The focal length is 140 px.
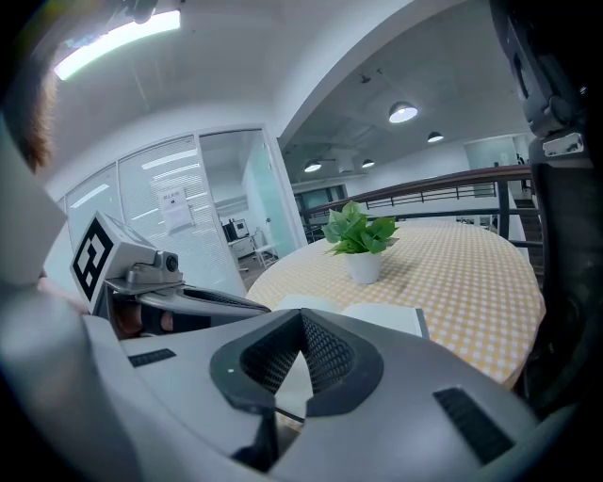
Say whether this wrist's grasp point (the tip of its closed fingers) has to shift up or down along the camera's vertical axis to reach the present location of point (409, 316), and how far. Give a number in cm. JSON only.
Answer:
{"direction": "down", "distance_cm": 8.9}

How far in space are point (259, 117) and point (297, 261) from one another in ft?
7.170

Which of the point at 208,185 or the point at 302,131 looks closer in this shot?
the point at 208,185

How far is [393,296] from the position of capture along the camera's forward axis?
273mm

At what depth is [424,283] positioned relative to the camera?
26.1cm

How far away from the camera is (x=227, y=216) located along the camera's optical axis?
12.863 ft

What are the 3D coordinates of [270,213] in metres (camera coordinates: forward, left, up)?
(2.450, 0.519, 0.474)

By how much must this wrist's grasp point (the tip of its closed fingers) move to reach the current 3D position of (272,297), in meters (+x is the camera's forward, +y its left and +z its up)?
(0.317, 0.079, -0.129)

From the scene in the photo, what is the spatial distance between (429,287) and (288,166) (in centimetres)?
470.5

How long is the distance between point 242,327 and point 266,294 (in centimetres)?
41.5

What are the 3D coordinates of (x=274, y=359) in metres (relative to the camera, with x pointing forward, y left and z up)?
(0.070, 0.015, -0.072)

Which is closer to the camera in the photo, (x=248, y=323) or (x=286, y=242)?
(x=248, y=323)

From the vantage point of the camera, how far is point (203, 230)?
1.456 metres

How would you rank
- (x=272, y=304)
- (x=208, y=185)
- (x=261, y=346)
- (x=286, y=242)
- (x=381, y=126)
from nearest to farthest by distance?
(x=261, y=346) → (x=272, y=304) → (x=208, y=185) → (x=286, y=242) → (x=381, y=126)

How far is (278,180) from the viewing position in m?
1.856

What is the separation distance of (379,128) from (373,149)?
943 millimetres

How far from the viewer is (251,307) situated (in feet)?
0.371

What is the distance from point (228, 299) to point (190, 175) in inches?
74.63

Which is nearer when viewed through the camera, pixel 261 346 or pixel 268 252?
pixel 261 346

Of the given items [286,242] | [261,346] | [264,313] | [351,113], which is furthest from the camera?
[351,113]

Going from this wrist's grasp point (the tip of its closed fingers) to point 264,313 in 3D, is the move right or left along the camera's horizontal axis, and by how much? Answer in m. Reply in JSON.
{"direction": "left", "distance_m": 0.023}

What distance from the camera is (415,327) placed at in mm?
180

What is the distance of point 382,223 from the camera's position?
1.035 feet

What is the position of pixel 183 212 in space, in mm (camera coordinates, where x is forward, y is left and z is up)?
(1330, 1326, 316)

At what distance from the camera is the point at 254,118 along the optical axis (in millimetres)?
1607

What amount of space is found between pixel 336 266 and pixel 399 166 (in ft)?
19.122

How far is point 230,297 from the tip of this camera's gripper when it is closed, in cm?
6.9
